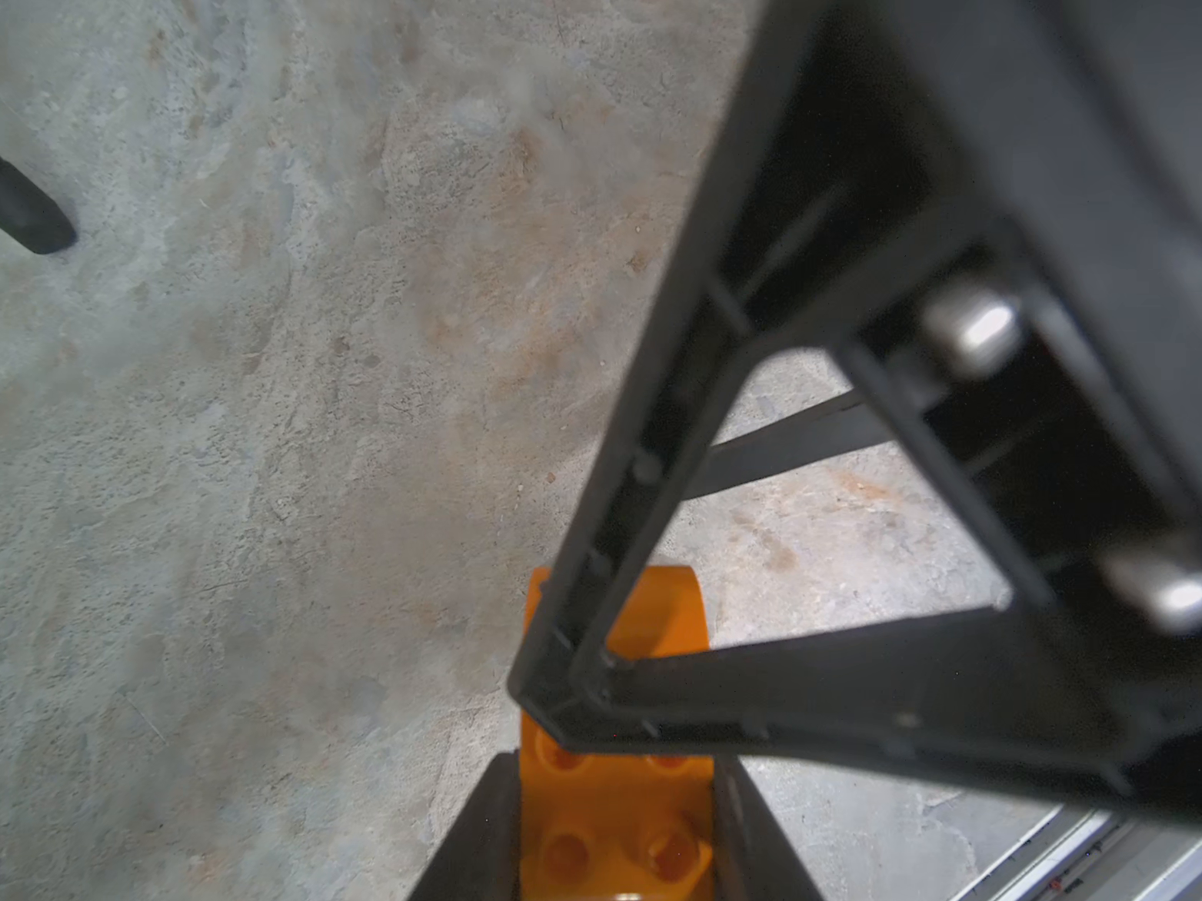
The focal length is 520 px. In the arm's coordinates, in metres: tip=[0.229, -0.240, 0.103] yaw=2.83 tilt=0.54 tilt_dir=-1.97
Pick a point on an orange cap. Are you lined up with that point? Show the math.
Orange cap: pixel (616, 836)
Where the gripper would land: (625, 776)
Offset right in the picture: about -0.002 m
Offset up in the picture: about 0.000 m
Picture right, in the arm's axes = (cos(yaw), sin(yaw)) = (cos(2.83), sin(2.83)) = (-0.952, 0.307)
Picture up, in the arm's axes = (-sin(yaw), cos(yaw)) = (-0.307, -0.952)
Move = offset right * picture right + offset up * picture up = -0.002 * (-0.952, 0.307) + 0.000 * (-0.307, -0.952) = (0.002, -0.001) m
New position = tip + move = (0.229, -0.240) + (0.002, -0.001) = (0.231, -0.241) m
Length of the move = sqrt(0.002^2 + (-0.001)^2) = 0.002 m
Lined up (within 0.02 m)? 0.002 < 0.02, so yes
